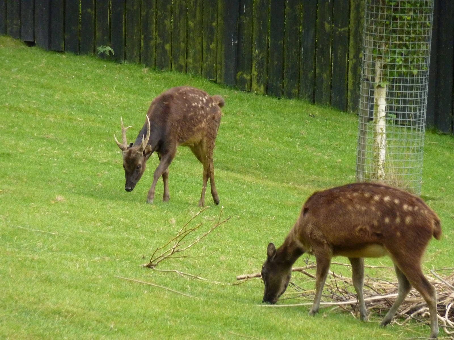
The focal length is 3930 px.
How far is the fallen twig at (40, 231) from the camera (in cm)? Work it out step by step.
Endpoints: (13, 226), (68, 236)
Actual size ≈ 32.4 cm
Apparent size = √((68 - 13)² + (236 - 226)²) = 56 px
Depth = focal length × actual size / apparent size = 3930 × 32.4 / 56 = 2273.8 cm
